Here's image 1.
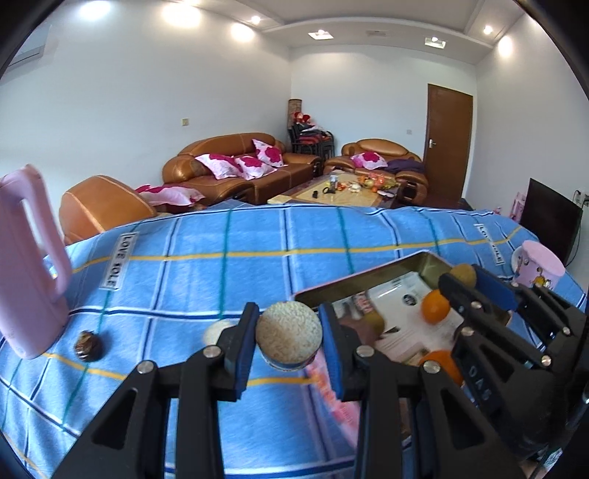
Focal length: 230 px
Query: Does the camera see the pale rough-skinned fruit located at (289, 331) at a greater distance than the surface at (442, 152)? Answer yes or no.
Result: No.
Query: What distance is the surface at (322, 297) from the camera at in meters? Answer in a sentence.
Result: The surface at (322, 297) sits 0.2 m from the camera.
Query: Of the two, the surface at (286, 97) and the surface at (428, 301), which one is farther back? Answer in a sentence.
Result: Out of the surface at (286, 97) and the surface at (428, 301), the one further from the camera is the surface at (286, 97).
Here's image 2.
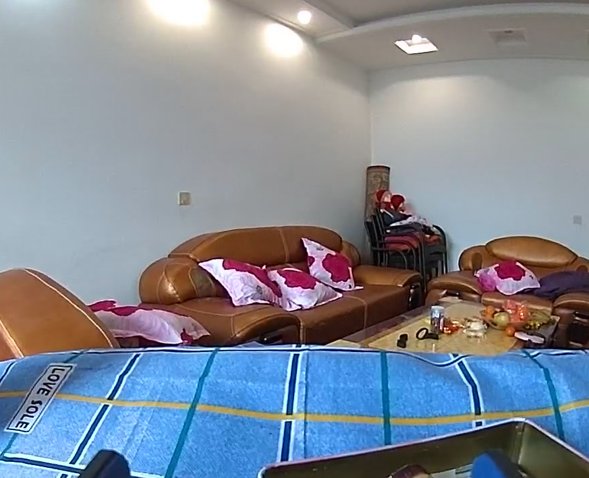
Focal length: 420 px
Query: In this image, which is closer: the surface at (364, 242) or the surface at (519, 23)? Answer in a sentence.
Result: When the surface at (364, 242) and the surface at (519, 23) are compared by distance to the camera, the closer is the surface at (519, 23).
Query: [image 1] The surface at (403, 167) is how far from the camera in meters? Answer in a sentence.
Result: Measured from the camera, the surface at (403, 167) is 2.8 m away.
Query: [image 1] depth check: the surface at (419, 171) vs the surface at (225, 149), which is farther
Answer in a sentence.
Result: Of the surface at (419, 171) and the surface at (225, 149), the more remote from the camera is the surface at (419, 171).
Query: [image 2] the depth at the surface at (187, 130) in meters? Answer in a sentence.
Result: The picture puts the surface at (187, 130) at a depth of 2.8 m.
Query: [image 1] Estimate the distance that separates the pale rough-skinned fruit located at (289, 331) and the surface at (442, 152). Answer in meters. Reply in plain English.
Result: Straight-line distance, the pale rough-skinned fruit located at (289, 331) to the surface at (442, 152): 4.3 m.
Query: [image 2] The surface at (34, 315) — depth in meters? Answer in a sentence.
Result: Relative to the camera, the surface at (34, 315) sits at a depth of 1.0 m.
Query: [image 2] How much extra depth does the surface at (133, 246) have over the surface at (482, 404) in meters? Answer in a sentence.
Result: Depth-wise, the surface at (133, 246) exceeds the surface at (482, 404) by 2.2 m.
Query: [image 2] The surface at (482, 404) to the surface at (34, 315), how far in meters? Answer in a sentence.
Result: distance from the surface at (482, 404) to the surface at (34, 315) is roughly 1.1 m
